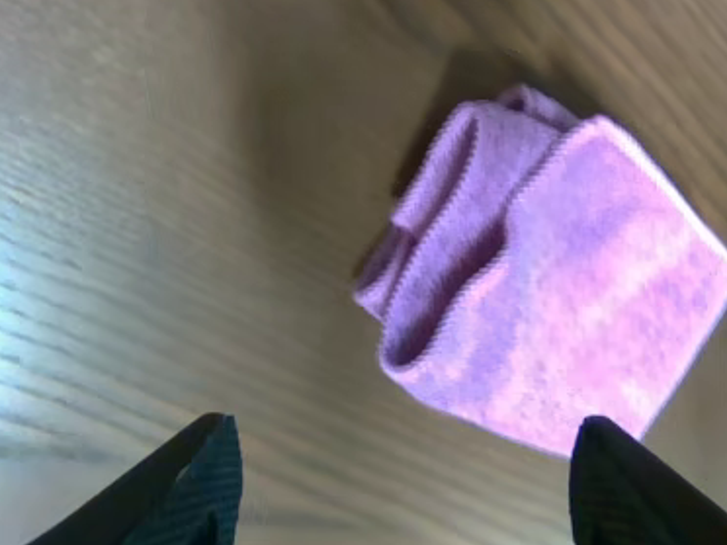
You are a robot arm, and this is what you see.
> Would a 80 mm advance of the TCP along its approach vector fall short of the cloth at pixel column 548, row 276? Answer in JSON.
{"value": true}
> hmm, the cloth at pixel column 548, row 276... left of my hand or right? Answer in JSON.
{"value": "right"}
